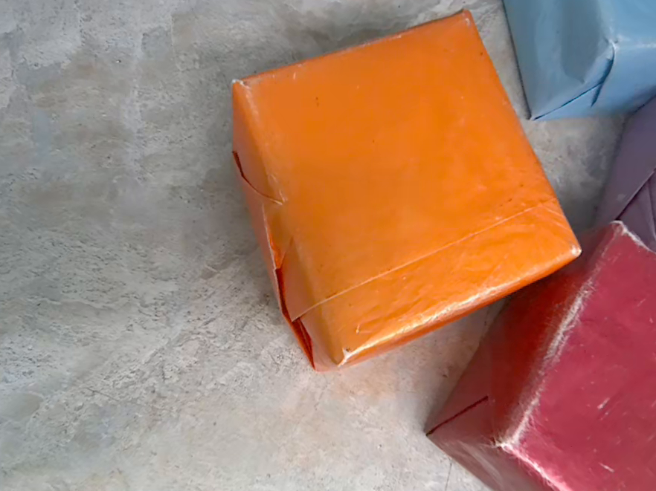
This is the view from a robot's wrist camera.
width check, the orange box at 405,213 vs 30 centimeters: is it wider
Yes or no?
no

